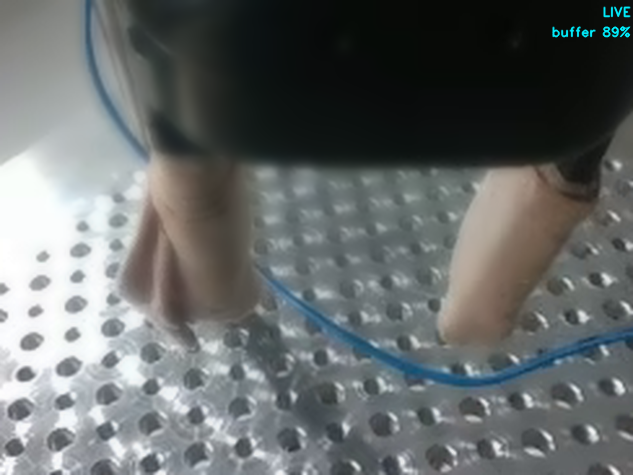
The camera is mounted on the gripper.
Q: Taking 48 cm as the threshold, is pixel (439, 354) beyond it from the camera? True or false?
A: False
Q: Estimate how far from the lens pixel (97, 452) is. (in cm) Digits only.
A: 24.2
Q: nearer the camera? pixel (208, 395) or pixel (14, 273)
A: pixel (208, 395)
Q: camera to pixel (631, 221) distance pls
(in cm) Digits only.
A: 29.5
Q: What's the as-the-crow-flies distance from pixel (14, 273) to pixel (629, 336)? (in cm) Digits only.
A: 22.2
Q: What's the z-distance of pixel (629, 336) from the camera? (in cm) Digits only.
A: 25.6
